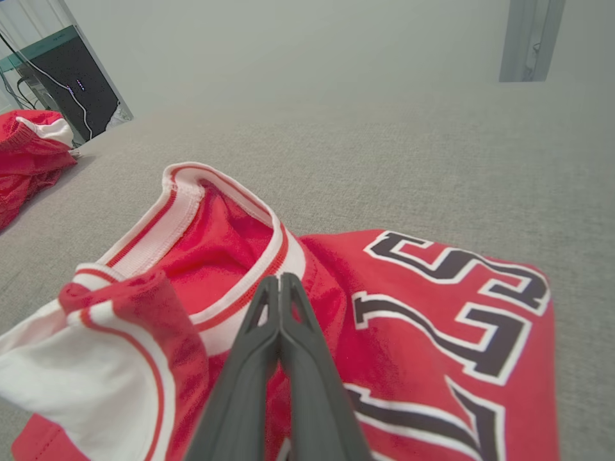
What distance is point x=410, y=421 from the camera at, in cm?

roughly 8.1 cm

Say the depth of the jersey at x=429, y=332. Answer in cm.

roughly 10.1 cm

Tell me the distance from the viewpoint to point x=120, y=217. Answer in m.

roughly 0.259 m

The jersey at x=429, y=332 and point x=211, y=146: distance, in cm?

roughly 28.4 cm

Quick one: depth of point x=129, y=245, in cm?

roughly 16.1 cm

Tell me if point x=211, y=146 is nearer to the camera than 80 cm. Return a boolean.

true

